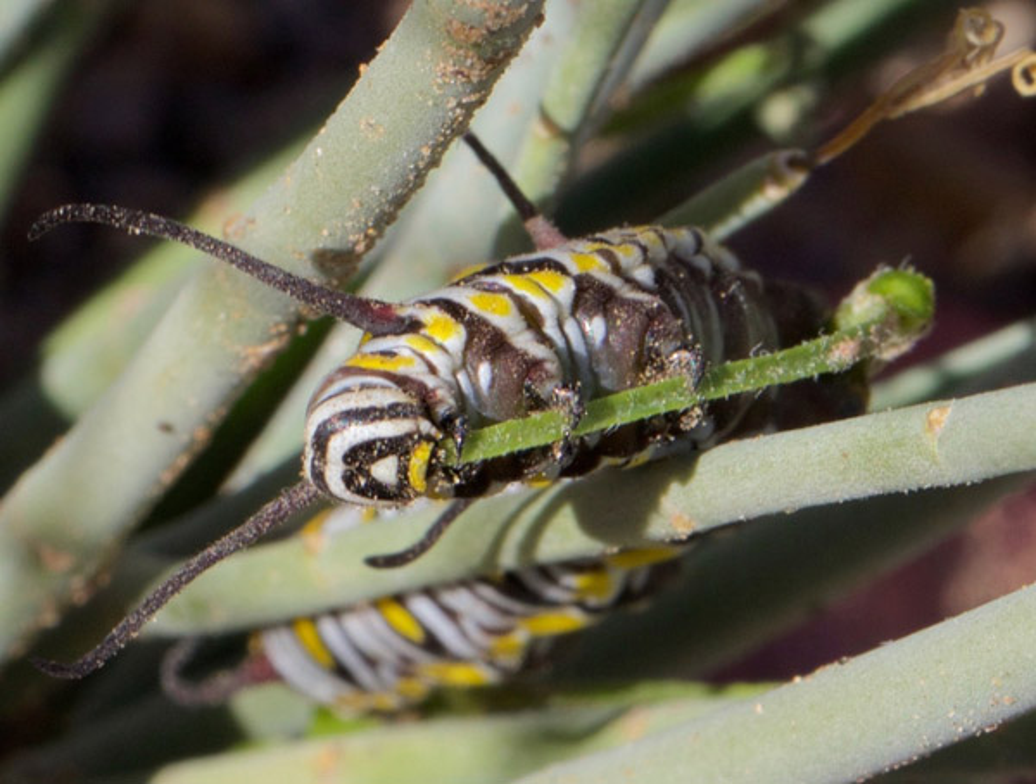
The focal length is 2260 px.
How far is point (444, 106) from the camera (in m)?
0.07
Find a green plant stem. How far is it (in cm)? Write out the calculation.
Position in the image: (834, 353)
Opposite edges: (448, 460), (931, 304)
Size in pixels = √((931 − 448)² + (460 − 304)²) = 508 px
True size ≈ 1.6 cm
Distance from the camera = focal length × true size ÷ size in pixels = 2260 × 1.6 ÷ 508 = 7.1 cm
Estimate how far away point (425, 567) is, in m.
0.08
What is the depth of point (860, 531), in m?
0.10
